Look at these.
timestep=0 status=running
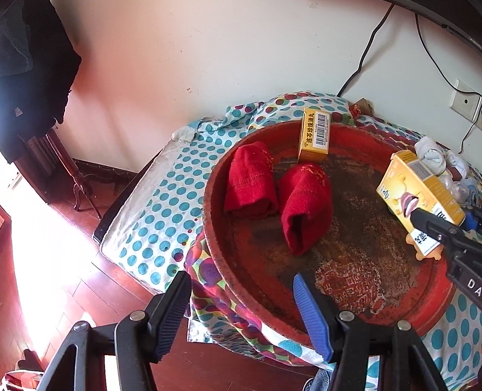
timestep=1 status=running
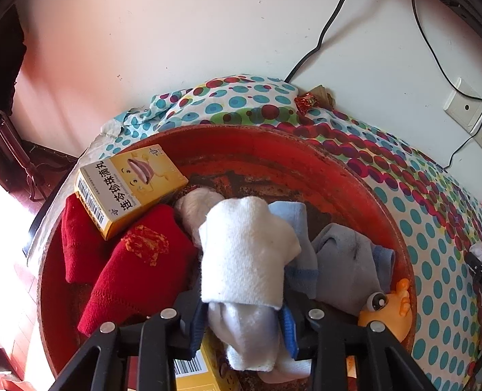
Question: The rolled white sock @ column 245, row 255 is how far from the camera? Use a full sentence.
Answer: In camera coordinates, the rolled white sock @ column 245, row 255 has a depth of 8.7 cm.

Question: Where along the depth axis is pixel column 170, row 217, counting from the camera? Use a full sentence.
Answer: The range from the camera to pixel column 170, row 217 is 14.5 cm.

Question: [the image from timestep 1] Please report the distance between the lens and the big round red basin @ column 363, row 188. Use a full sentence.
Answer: The big round red basin @ column 363, row 188 sits 17.5 cm from the camera.

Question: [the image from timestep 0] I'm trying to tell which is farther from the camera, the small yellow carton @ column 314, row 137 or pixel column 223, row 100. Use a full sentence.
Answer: Of the small yellow carton @ column 314, row 137 and pixel column 223, row 100, the one farther from the camera is pixel column 223, row 100.

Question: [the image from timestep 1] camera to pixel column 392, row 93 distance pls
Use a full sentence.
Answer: Pixel column 392, row 93 appears at a camera distance of 25.7 cm.

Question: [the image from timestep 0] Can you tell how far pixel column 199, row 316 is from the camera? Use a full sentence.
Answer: The depth of pixel column 199, row 316 is 25.6 cm.

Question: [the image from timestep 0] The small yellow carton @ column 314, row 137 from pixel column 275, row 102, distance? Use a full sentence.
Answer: The segment joining the small yellow carton @ column 314, row 137 and pixel column 275, row 102 has a length of 25.9 cm.

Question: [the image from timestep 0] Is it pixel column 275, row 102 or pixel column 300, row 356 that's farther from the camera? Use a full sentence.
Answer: Between pixel column 300, row 356 and pixel column 275, row 102, the one that lies farther from the camera is pixel column 275, row 102.

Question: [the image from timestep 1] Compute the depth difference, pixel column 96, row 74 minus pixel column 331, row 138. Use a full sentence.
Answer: With pixel column 331, row 138 set to zero depth, pixel column 96, row 74 sits at 16.6 cm.

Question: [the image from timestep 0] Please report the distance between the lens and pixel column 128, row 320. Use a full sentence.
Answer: The camera's distance to pixel column 128, row 320 comes out to 6.2 cm.

